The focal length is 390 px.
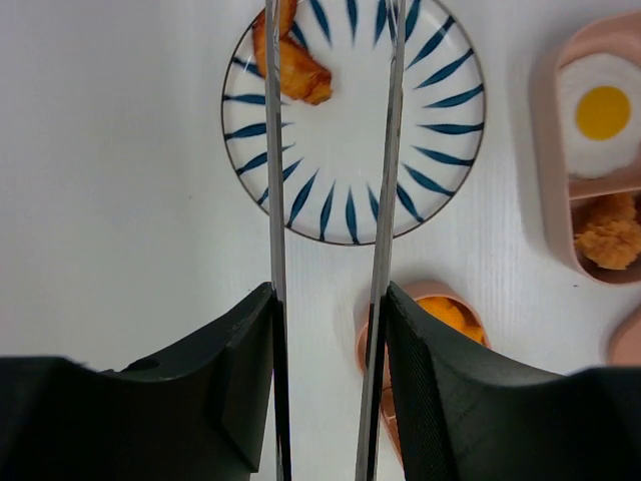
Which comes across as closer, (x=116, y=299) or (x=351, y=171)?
(x=351, y=171)

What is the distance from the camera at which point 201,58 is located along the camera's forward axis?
0.313 m

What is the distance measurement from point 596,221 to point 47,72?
449mm

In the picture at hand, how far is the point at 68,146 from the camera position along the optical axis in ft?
1.091

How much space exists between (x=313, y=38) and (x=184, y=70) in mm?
108

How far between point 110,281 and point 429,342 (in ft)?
1.129

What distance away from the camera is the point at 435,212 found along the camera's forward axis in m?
0.308

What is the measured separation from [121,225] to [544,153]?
1.170 feet

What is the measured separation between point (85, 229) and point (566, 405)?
1.279ft

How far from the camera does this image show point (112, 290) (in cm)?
35.6

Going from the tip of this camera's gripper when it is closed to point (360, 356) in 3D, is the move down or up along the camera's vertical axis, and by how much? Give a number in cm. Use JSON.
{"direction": "down", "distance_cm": 8.4}

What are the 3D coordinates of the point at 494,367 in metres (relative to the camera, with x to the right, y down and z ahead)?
(0.032, 0.024, 0.074)

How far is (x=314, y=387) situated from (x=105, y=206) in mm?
248

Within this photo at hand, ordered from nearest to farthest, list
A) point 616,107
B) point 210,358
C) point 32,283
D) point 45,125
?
point 210,358 < point 616,107 < point 45,125 < point 32,283

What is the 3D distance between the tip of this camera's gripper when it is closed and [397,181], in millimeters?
189

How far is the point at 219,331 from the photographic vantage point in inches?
3.82

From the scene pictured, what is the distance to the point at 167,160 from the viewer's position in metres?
0.330

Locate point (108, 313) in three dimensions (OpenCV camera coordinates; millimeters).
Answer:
(-201, 67, 360)

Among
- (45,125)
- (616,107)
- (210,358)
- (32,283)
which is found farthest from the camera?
(32,283)

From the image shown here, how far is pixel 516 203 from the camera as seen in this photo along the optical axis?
1.057 feet

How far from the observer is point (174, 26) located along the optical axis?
310mm

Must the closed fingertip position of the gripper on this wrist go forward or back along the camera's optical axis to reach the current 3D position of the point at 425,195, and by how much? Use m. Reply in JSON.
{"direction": "forward", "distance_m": 0.167}

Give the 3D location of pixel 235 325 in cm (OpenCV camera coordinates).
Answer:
(-2.3, 2.2, 10.1)

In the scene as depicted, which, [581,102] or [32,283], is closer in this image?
[581,102]

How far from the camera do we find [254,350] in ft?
0.354

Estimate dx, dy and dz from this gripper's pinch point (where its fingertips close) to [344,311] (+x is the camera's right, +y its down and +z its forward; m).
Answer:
(0.015, 0.043, 0.198)

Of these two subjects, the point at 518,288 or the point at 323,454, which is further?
the point at 323,454
